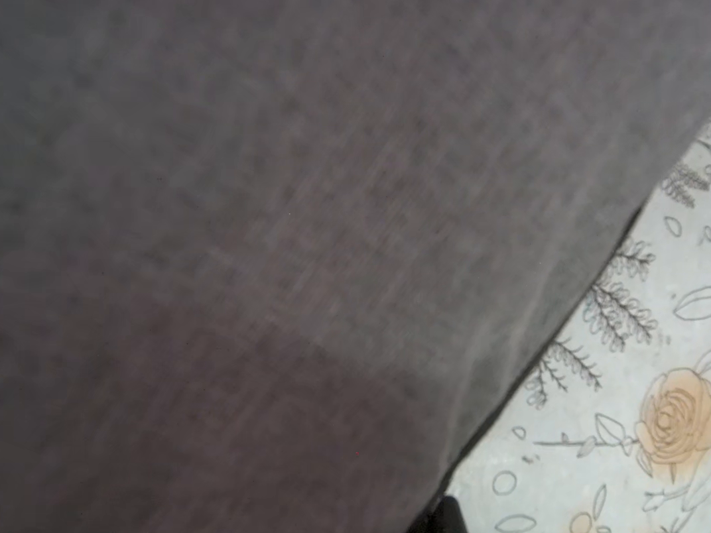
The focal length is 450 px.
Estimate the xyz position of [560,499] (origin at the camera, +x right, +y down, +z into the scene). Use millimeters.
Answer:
(50, 54, 104)

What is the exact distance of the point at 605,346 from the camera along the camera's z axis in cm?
10.1

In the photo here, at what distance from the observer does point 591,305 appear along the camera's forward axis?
0.10 m

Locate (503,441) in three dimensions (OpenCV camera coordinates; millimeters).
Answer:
(34, 37, 98)

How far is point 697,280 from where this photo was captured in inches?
4.08

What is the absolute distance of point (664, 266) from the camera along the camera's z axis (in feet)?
0.33

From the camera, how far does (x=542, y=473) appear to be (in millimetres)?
102

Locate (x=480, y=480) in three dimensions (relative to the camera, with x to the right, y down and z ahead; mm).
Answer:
(29, 45, 98)

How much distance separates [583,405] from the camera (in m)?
0.10

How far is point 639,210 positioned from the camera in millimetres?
97

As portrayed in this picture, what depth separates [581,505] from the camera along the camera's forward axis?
4.14 inches

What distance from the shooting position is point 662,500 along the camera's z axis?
0.363ft
